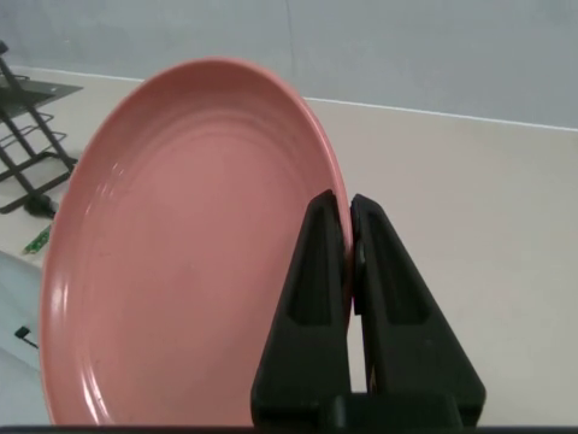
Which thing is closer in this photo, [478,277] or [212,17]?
[478,277]

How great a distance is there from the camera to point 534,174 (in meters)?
0.548

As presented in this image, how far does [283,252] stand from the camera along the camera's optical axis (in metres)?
0.144

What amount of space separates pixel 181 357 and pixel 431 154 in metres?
0.555

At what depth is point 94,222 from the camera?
192mm

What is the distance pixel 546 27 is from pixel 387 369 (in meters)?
0.696

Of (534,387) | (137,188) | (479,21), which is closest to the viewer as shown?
(137,188)

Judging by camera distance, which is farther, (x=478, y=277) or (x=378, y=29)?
(x=378, y=29)

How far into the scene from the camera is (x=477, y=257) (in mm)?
438

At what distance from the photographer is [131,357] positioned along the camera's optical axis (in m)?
0.178

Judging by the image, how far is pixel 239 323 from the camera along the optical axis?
152 millimetres

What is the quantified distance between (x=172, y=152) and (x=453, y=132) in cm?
60.3

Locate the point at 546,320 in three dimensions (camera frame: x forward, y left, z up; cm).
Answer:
(36.4, -25.0, -10.0)

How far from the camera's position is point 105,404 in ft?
0.580

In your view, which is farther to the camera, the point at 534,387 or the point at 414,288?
the point at 534,387

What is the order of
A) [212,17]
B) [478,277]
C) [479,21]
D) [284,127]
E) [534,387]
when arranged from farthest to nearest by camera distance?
1. [212,17]
2. [479,21]
3. [478,277]
4. [534,387]
5. [284,127]

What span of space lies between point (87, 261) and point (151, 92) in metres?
0.086

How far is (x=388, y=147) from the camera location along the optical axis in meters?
0.653

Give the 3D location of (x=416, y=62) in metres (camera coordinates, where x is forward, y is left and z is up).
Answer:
(0.697, -0.230, 0.281)

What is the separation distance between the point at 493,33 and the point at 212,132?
2.047 feet

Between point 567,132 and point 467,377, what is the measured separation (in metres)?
0.731

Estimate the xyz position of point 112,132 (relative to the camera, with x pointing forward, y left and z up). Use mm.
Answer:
(183, 80, 38)

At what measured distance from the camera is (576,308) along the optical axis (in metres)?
0.368
